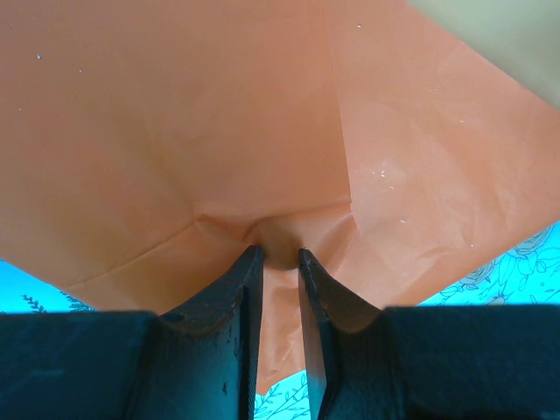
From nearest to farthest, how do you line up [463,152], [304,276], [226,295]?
[226,295], [304,276], [463,152]

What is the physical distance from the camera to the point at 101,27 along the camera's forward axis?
0.357 ft

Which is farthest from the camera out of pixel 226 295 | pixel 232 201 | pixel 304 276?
pixel 232 201

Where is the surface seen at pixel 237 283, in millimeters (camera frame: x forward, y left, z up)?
(99, 11, -21)

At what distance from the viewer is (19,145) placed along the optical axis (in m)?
0.11

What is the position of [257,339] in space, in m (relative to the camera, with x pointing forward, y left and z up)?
(0.119, 0.007, -0.045)

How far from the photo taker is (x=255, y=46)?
0.12 m

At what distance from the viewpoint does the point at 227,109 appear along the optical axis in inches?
5.05

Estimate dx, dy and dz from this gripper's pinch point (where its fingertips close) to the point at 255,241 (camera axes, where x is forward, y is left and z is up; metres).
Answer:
(-0.001, 0.011, 0.005)

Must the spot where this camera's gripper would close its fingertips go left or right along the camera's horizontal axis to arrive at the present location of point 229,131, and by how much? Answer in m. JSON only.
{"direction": "left", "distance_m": 0.019}

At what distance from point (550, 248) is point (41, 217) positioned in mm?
271

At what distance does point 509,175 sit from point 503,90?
4.5 cm

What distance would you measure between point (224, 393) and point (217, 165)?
88 millimetres

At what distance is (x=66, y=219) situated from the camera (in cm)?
12.6

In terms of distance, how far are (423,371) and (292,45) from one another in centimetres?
12.3

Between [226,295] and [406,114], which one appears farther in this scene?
[406,114]

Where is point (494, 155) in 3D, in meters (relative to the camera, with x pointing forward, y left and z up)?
(0.172, -0.110, 0.028)

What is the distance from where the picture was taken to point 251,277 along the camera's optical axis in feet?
0.35

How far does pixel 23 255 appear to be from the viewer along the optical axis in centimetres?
12.5

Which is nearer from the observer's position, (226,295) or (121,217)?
(226,295)

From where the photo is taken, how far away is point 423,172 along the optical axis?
0.524ft

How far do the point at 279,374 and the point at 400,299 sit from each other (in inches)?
2.93

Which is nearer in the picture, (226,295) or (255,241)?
(226,295)

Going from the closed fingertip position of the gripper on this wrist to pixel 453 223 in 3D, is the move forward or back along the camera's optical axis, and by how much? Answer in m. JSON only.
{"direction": "forward", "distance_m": 0.025}

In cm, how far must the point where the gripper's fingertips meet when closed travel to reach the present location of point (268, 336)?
4.4

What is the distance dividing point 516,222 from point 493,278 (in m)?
0.04

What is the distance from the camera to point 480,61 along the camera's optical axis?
15.3 centimetres
